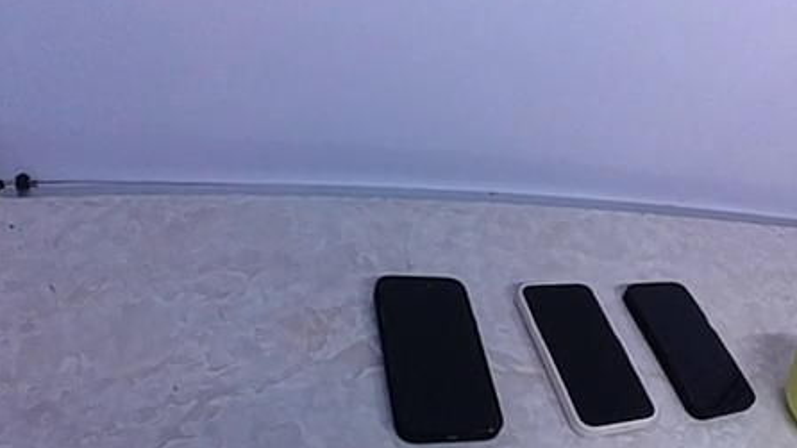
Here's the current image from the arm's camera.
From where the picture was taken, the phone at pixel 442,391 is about 44.1 centimeters away.
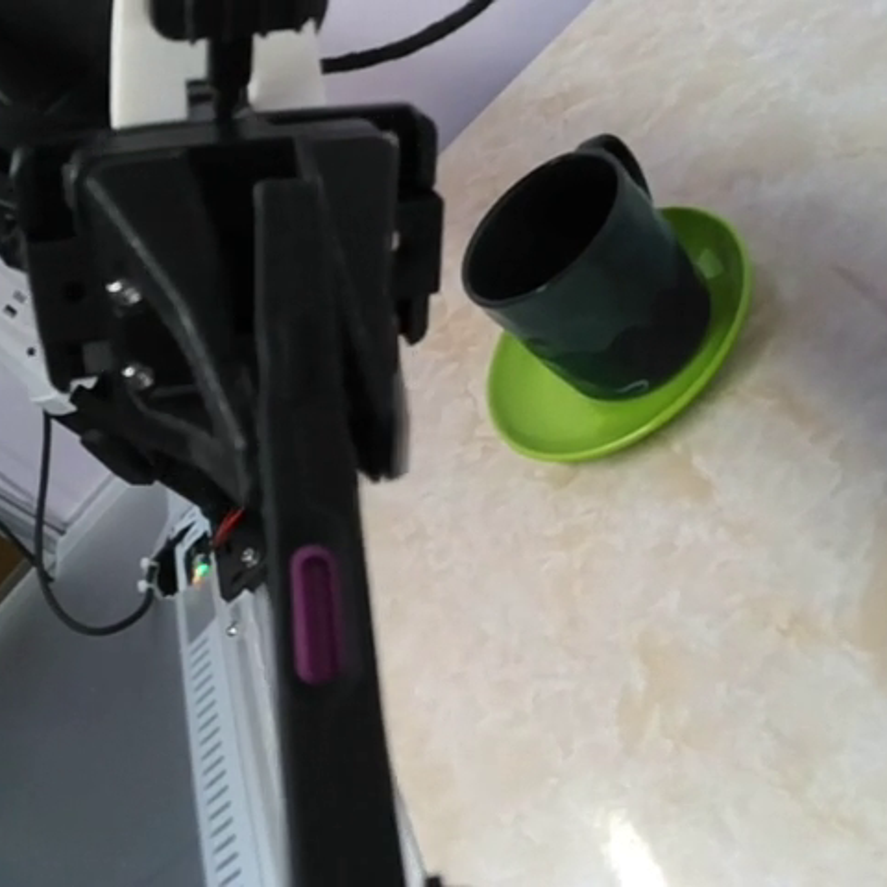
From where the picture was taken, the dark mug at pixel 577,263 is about 36.7 centimeters away.
